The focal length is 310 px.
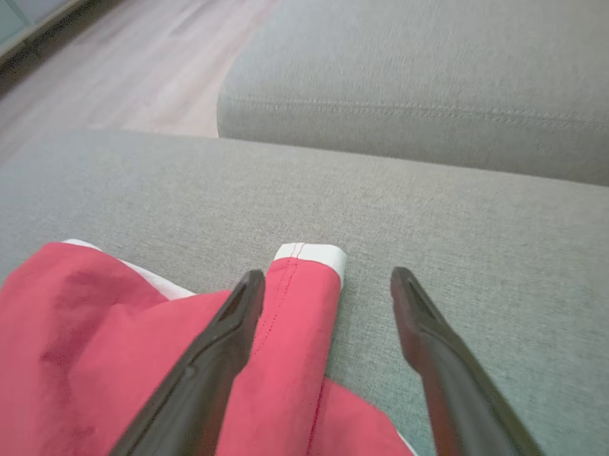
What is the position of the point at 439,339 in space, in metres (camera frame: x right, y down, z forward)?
(0.034, 0.028, 0.074)

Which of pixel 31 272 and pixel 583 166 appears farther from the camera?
pixel 583 166

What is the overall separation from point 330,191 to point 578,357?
180 millimetres

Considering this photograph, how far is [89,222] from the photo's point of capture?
28.2 cm

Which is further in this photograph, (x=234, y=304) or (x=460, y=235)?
(x=460, y=235)

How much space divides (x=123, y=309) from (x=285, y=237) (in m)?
0.105

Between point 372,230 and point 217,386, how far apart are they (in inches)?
6.24

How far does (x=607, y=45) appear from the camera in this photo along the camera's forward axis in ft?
1.008

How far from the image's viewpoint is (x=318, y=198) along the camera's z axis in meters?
0.242

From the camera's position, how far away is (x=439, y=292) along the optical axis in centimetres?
16.9

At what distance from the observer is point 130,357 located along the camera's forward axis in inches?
5.90

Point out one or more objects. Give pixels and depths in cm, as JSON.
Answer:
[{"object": "white-cuffed sleeve", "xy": [297, 304], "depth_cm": 15.4}]

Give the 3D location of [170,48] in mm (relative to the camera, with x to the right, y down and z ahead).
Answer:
(-600, -804, 1483)

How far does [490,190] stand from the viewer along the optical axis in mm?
221

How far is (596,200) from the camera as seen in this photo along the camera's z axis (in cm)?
20.0

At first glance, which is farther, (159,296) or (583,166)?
(583,166)

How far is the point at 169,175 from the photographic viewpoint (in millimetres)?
306

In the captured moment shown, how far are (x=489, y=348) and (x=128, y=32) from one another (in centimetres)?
219.6
